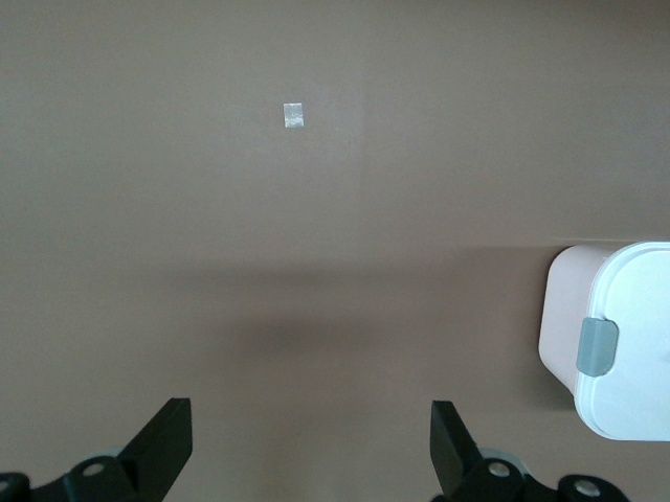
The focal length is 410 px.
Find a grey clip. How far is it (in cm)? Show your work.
Location: (599, 339)
Edges: (593, 375), (601, 319)
Apparent size = sqrt((601 - 593)**2 + (375 - 319)**2) = 57 px
True size ~ 6.4 cm
Depth = focal length * true size / apparent size = 410 * 6.4 / 57 = 46.0 cm
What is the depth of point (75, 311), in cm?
54.7
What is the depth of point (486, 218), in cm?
56.1
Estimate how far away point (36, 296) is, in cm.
53.9
